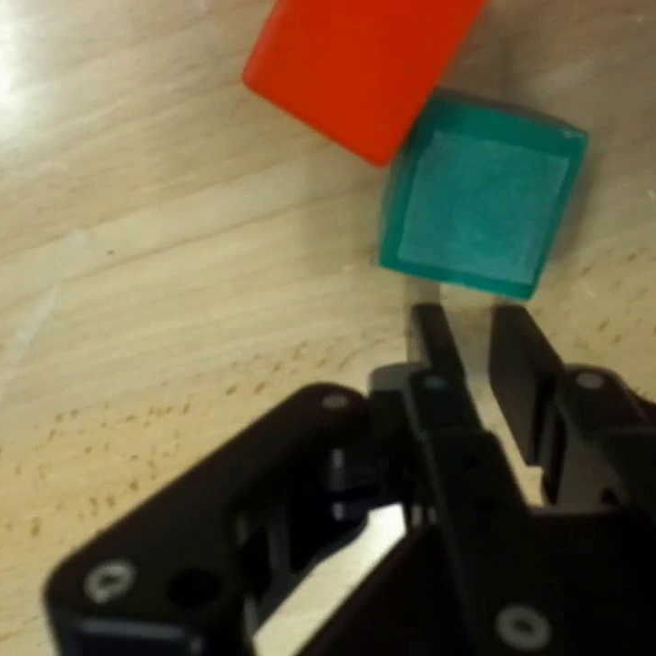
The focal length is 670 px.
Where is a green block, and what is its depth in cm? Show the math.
Position in the image: (483, 174)
Opposite edges: (456, 283), (501, 105)
Span in the image = √((501 − 456)² + (283 − 105)²) = 184 px
True span ≈ 3.4 cm
Depth = focal length × true span / span in the image = 670 × 3.4 / 184 = 12.4 cm
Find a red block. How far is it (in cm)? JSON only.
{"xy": [349, 57], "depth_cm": 10.1}
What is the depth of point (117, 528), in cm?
8.9
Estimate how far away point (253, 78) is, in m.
0.10
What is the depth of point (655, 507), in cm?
8.6
